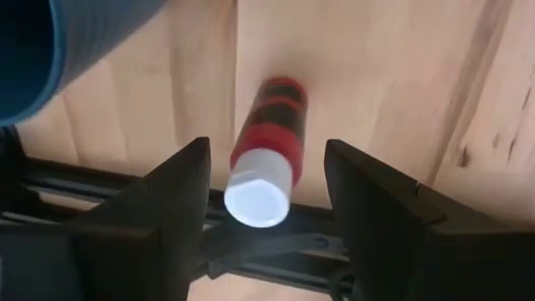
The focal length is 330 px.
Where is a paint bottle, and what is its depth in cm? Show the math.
Pixel: (268, 151)
Endpoints: (237, 141), (302, 162)
Span in the image = sqrt((302 - 237)**2 + (162 - 141)**2) = 68 px
Actual span ~ 3.1 cm
Distance from the camera = focal length * actual span / span in the image = 330 * 3.1 / 68 = 15.0 cm
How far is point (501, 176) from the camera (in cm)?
20.4
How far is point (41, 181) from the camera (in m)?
0.279
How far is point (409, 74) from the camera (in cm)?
18.9
